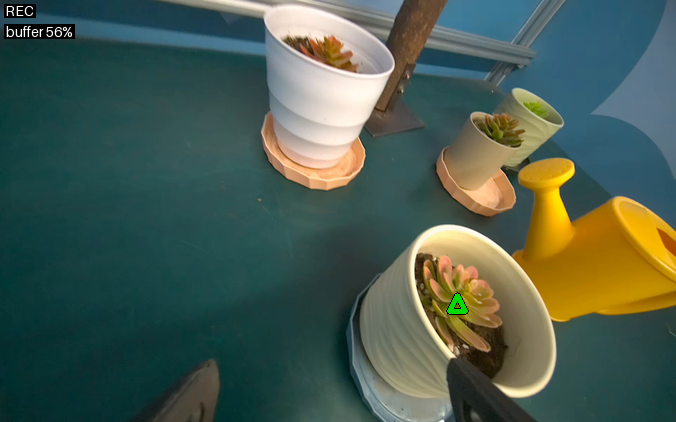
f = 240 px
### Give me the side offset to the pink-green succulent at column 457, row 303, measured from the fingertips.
right 3.3 in

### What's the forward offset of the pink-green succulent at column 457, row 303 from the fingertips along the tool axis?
approximately 2.2 in

